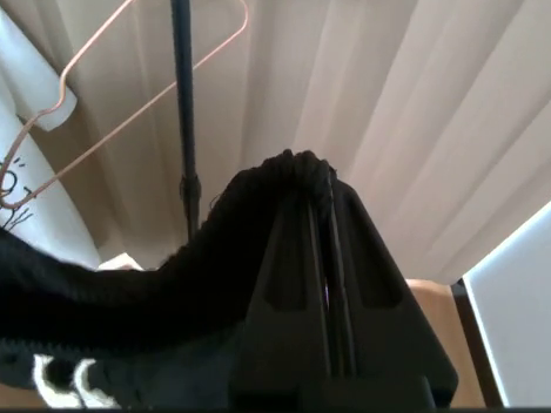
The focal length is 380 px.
the surface at [84, 163] vs the surface at [519, 65] nearer	The surface at [519, 65].
far object the surface at [92, 157] vs the surface at [462, 325]	The surface at [462, 325].
Euclidean distance the surface at [519, 65] to the surface at [118, 242]	114.7 centimeters.
camera depth of the surface at [543, 182]	100.3 centimeters.
the surface at [118, 242] range from camera	121.0 centimeters.
camera-to-surface at [99, 100] distance	78.1 centimeters.
